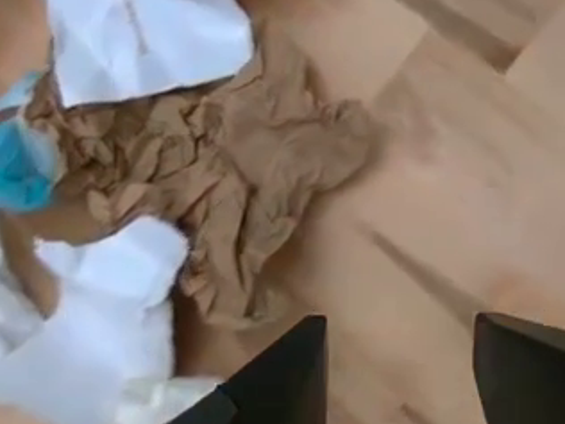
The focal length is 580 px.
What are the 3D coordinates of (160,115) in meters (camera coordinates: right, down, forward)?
(-0.047, -0.038, 0.235)

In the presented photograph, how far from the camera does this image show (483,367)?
98 mm

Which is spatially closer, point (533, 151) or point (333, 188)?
point (533, 151)

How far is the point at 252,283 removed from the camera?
0.194 m

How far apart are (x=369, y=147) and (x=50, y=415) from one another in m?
0.171

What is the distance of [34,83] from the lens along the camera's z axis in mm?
246

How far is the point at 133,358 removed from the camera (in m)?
0.229

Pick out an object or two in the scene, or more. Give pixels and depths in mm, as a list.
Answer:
- brown wad [220, 163]: 222 mm

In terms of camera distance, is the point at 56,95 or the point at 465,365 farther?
the point at 56,95

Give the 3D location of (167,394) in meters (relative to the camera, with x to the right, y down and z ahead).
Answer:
(-0.038, 0.061, 0.194)

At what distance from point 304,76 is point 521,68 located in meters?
0.076

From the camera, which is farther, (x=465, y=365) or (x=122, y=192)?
(x=122, y=192)

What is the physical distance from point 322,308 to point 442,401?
0.172 ft

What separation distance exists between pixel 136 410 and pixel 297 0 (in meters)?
0.160

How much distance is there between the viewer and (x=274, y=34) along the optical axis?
0.226 meters

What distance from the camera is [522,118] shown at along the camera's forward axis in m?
0.185

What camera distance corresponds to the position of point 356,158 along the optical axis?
0.659 ft

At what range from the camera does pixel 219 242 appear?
20.7 centimetres
